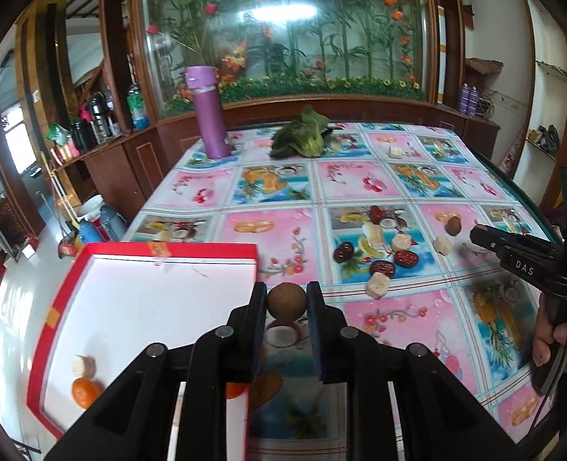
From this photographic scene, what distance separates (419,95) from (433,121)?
19.3 cm

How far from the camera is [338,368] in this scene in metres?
0.06

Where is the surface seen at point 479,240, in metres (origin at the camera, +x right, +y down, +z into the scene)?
(0.211, 0.010, 0.177)

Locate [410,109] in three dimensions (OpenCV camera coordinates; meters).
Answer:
(0.782, -0.749, 1.105)

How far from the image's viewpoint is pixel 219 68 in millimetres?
1014

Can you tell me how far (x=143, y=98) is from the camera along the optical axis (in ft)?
3.34

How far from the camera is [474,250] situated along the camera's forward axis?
22.9cm

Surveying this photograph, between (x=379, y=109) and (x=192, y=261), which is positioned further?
(x=379, y=109)

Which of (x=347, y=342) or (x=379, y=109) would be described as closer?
(x=347, y=342)

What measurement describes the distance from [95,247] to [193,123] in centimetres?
116.5

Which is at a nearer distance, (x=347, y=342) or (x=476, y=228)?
(x=347, y=342)

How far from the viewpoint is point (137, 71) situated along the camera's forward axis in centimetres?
90.7

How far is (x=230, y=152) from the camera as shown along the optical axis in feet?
1.65

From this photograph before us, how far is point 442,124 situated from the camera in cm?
111.0

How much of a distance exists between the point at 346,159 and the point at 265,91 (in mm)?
998

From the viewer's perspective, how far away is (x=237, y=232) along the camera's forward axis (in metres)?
0.30

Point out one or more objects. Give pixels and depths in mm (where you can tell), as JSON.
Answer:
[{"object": "red box", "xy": [61, 310]}, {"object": "round brown fruit", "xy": [287, 302], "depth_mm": 104}]

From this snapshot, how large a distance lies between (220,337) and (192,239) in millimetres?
245
